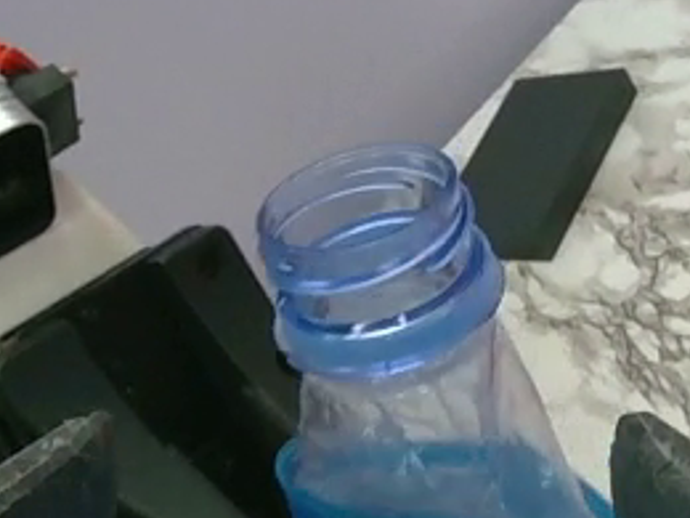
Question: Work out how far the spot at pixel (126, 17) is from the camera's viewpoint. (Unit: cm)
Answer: 75.3 cm

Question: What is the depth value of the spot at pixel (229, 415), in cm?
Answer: 27.2 cm

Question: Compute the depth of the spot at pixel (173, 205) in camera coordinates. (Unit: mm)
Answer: 809 mm

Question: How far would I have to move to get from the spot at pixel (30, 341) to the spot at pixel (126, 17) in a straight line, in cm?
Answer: 54.9 cm

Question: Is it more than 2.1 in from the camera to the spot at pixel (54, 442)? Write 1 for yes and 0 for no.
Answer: 1

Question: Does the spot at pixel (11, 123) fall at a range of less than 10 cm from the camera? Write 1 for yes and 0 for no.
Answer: 0

